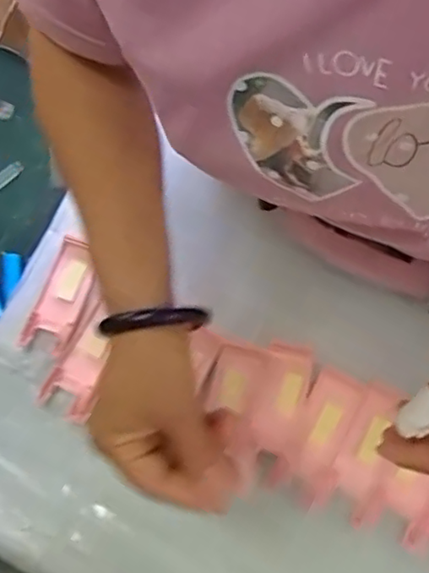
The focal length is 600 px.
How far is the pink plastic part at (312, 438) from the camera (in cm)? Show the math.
Edges: (331, 368), (274, 483)
Actual size ~ 10.2 cm
Apparent size = sqrt((331 - 274)**2 + (483 - 368)**2) = 128 px
Depth = focal length * actual size / apparent size = 600 * 10.2 / 128 = 47.8 cm
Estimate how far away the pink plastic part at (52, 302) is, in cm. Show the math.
Edges: (76, 238), (26, 346)
Actual size ~ 10.4 cm
Apparent size = sqrt((76 - 26)**2 + (346 - 238)**2) = 119 px
Depth = focal length * actual size / apparent size = 600 * 10.4 / 119 = 52.4 cm
